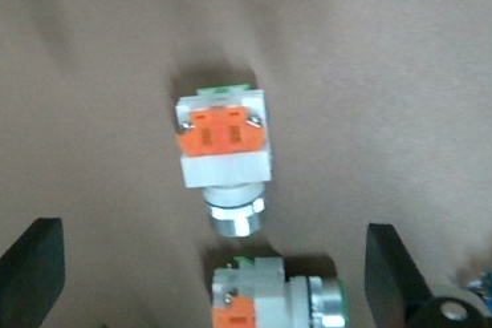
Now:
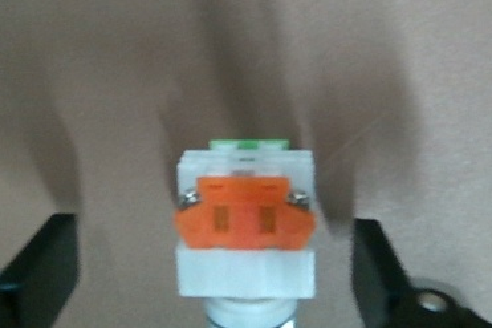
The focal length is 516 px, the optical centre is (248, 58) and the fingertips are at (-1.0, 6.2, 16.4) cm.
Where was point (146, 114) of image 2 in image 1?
[150, 69]
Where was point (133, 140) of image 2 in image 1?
[143, 81]
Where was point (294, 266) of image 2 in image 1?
[256, 162]
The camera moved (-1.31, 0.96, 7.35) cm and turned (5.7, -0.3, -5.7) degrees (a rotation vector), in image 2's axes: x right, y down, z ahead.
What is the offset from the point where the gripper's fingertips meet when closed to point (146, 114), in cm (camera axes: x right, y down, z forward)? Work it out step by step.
Same point in image 1: (150, 69)
Lens distortion: small
Corrected for the turn = (150, 69) rotated by (-5.7, 0.3, 5.7) degrees = (149, 111)
Parallax in x = 149 − 146 = 3 px, too small to triangulate
Depth by eye ≈ 15.8 cm
Right of the camera = (x − centre x) × depth ÷ focal length = (146 − 248) × 15.8 ÷ 516 = -3.1 cm
Down from the camera = (y − centre y) × depth ÷ focal length = (114 − 58) × 15.8 ÷ 516 = 1.7 cm
Offset = (right, down, depth) − fingertips = (-3.1, 1.7, 15.8) − (-1.0, 6.2, 16.4) = (-2.1, -4.5, -0.6) cm
Is that point where the fingertips would close? no
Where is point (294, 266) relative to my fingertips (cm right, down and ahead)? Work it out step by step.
Same point in image 1: (256, 162)
Lens distortion: small
Corrected for the turn = (256, 162) rotated by (-5.7, 0.3, 5.7) degrees = (246, 217)
Parallax in y = 217 − 266 = -49 px
Pixels from centre = 217 − 58 = 159 px
Depth = (focal length × move down − pixels from centre × move ahead) ÷ parallax = (516 × 0.96 − 159 × 7.35) ÷ (-49) = (495.36 − 1168.65) ÷ (-49) = -673.29 ÷ (-49) = 13.7 cm
Right of the camera = (x − centre x) × depth ÷ focal length = (294 − 248) × 13.7 ÷ 516 = 1.2 cm
Down from the camera = (y − centre y) × depth ÷ focal length = (266 − 58) × 13.7 ÷ 516 = 5.5 cm
Offset = (right, down, depth) − fingertips = (1.2, 5.5, 13.7) − (-1.0, 6.2, 16.4) = (2.2, -0.7, -2.7) cm
Is that point where the fingertips would close? maybe
